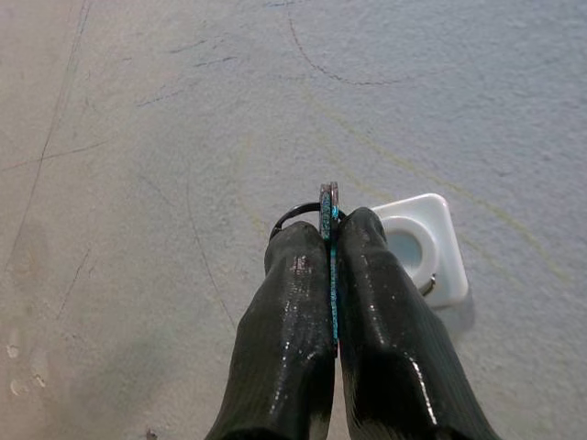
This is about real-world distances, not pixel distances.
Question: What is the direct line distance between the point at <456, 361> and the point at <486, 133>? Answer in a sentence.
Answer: My estimate is 9.9 centimetres.

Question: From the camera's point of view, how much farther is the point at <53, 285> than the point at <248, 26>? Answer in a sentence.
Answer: Depth difference is 7.3 centimetres.

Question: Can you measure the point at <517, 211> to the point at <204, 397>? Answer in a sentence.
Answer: The distance is about 16.2 centimetres.

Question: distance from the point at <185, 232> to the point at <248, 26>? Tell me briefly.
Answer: Straight line: 11.4 centimetres.

